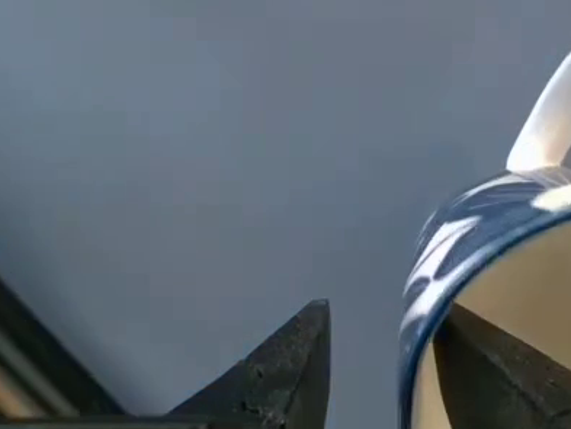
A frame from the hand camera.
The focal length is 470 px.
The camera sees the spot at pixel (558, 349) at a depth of 11.6 cm.
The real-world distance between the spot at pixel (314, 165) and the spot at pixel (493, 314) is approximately 9.4 cm.
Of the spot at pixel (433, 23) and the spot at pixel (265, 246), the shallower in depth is the spot at pixel (433, 23).
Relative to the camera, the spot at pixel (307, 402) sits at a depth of 7.0 cm.
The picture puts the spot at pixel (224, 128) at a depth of 19.3 cm.
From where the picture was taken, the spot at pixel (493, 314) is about 12.0 cm away.
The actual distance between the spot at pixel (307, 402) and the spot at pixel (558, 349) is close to 8.4 cm.
